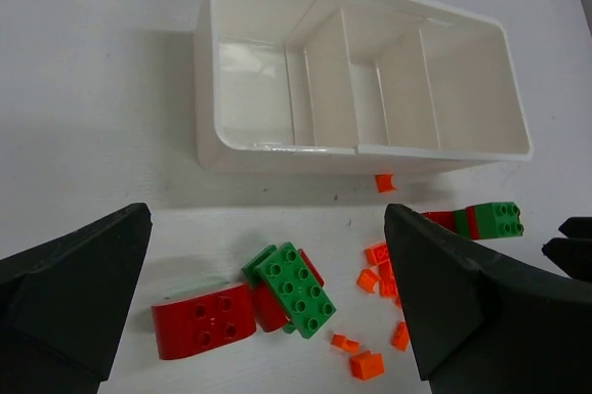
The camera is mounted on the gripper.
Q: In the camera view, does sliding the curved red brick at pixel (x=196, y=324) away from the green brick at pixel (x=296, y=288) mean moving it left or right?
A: Left.
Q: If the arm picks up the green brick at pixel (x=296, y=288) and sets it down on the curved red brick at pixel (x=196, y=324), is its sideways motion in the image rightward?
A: No.
